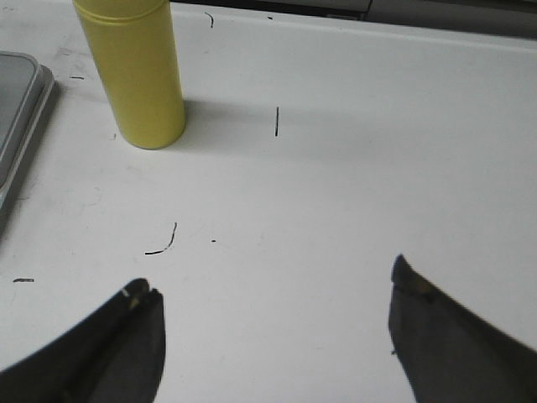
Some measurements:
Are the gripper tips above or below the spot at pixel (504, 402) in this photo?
above
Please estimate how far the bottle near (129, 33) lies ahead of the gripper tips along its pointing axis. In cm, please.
approximately 19.5 centimetres
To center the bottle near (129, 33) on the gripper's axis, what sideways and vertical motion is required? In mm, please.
94 millimetres to the left, 72 millimetres up
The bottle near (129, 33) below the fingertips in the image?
no
